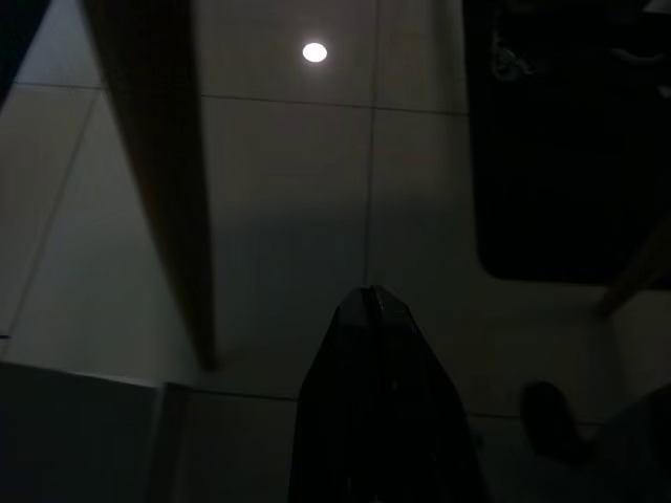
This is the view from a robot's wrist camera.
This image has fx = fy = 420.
(1) farther from camera: the table leg seen at (158, 178) or pixel (172, 234)?
Solution: pixel (172, 234)
(2) How far off is pixel (193, 264) from whoever took this picture? A rough figure will do.
Solution: 384 mm
(3) Estimate the camera's range to pixel (194, 96). A rough figure will do.
Solution: 253 mm
